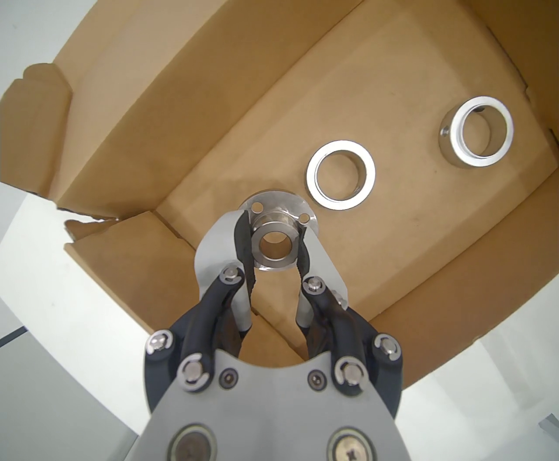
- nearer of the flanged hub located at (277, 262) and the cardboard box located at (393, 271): The flanged hub
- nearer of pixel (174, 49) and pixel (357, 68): Pixel (174, 49)
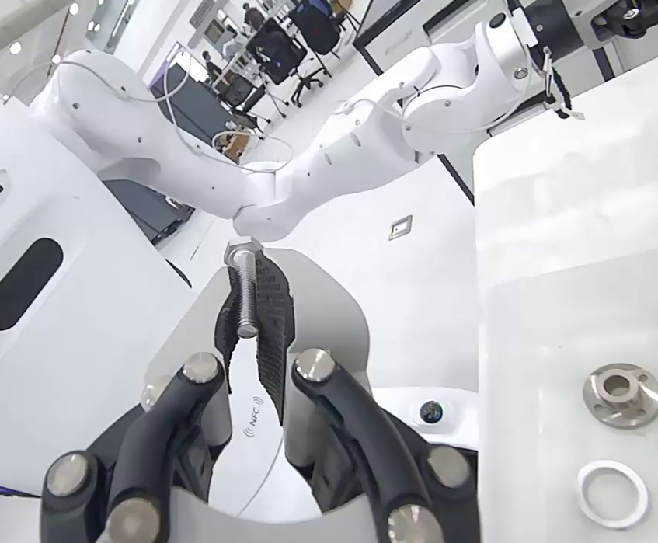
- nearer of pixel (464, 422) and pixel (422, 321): Pixel (464, 422)
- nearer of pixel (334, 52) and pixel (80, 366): Pixel (80, 366)
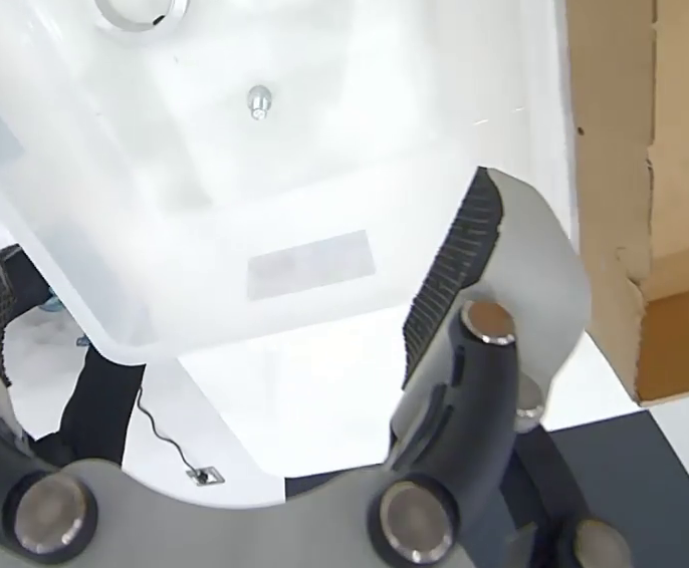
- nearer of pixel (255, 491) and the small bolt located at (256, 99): The small bolt located at (256, 99)
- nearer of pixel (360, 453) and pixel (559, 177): Pixel (559, 177)
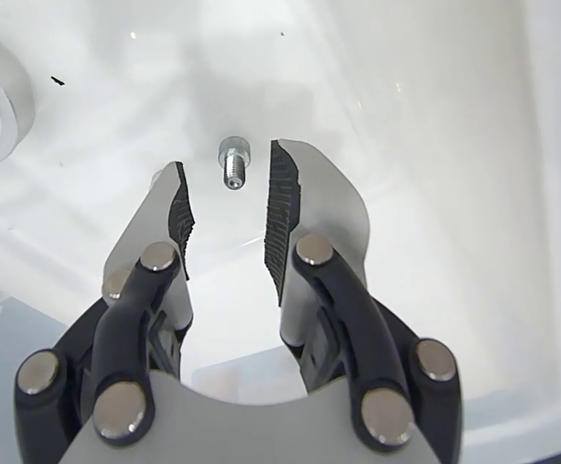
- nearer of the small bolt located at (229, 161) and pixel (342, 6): Pixel (342, 6)
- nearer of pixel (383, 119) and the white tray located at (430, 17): The white tray located at (430, 17)
